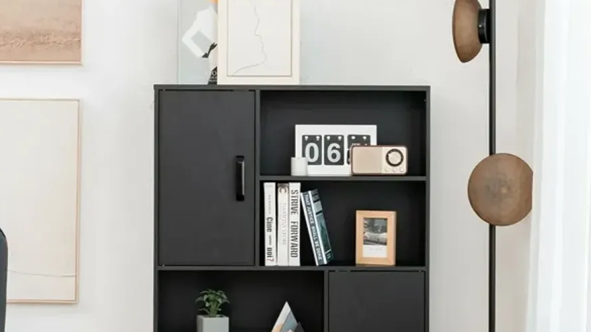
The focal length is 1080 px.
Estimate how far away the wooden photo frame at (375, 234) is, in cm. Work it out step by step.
Opposite edges: (375, 210), (375, 266)
True size ≈ 19.0 cm
Size in pixels = 266 − 210 = 56 px
Distance = focal length × true size ÷ size in pixels = 1080 × 19.0 ÷ 56 = 366.4 cm
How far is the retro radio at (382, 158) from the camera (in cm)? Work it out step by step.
Opposite edges: (350, 160), (407, 160)
True size ≈ 19.2 cm
Size in pixels = 407 − 350 = 57 px
Distance = focal length × true size ÷ size in pixels = 1080 × 19.2 ÷ 57 = 363.8 cm
